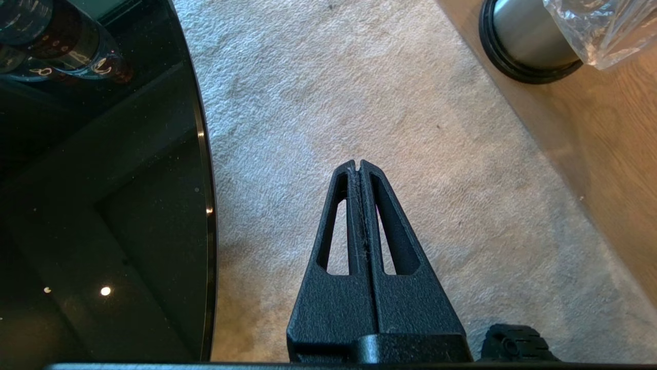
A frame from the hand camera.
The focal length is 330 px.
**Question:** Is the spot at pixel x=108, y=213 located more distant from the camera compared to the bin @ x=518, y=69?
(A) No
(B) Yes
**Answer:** (A) No

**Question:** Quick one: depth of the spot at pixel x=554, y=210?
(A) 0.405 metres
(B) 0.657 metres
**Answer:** (B) 0.657 metres

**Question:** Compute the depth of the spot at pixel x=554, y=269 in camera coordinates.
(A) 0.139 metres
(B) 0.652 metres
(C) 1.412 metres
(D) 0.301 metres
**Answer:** (B) 0.652 metres

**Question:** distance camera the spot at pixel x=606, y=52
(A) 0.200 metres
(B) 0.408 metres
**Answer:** (B) 0.408 metres

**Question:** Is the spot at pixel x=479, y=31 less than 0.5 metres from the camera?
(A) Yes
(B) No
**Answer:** (B) No

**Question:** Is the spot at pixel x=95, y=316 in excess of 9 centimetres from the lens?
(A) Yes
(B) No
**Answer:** (A) Yes

